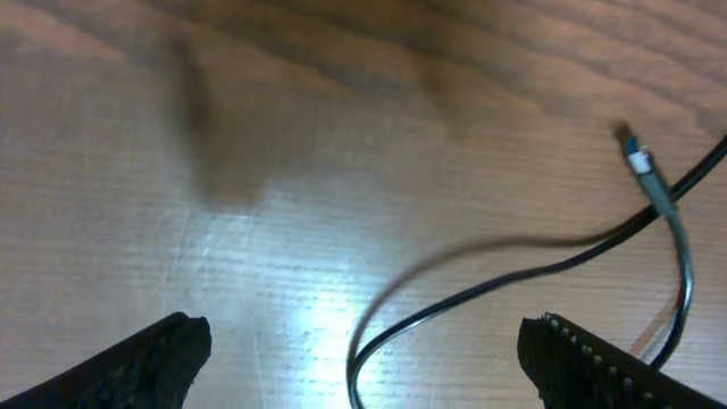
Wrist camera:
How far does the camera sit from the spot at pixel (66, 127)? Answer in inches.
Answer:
The camera is separated from the spot at pixel (66, 127) by 5.1 inches.
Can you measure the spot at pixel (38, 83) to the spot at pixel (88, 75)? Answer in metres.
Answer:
The spot at pixel (88, 75) lies at a distance from the spot at pixel (38, 83) of about 0.016 metres.
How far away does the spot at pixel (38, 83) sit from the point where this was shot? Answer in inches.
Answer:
From where the picture was taken, the spot at pixel (38, 83) is about 4.9 inches away.
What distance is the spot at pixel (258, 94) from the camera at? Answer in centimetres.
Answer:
From the viewpoint of this photo, the spot at pixel (258, 94) is 13.7 centimetres away.
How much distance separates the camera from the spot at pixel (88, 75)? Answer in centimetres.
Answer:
Measured from the camera, the spot at pixel (88, 75) is 12.6 centimetres away.
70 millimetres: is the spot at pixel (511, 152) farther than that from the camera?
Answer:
yes
